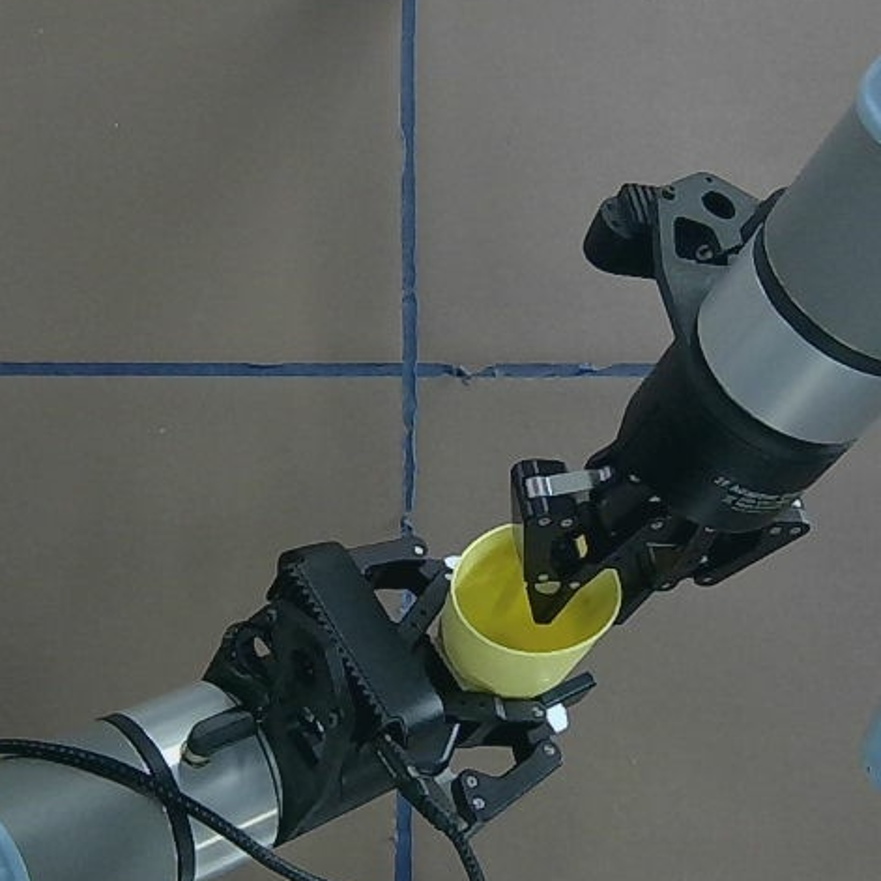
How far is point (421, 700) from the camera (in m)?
0.474
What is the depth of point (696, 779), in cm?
79.6
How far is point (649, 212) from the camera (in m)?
0.511
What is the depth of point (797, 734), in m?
0.810
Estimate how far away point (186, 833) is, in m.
0.480
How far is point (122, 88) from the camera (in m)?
0.979
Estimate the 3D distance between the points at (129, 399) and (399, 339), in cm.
18.8
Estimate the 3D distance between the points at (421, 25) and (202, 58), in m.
0.168
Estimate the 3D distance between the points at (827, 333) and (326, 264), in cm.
56.4
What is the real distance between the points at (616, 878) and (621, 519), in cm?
32.9
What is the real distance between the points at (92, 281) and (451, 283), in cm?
25.3
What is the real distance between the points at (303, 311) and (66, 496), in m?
0.205
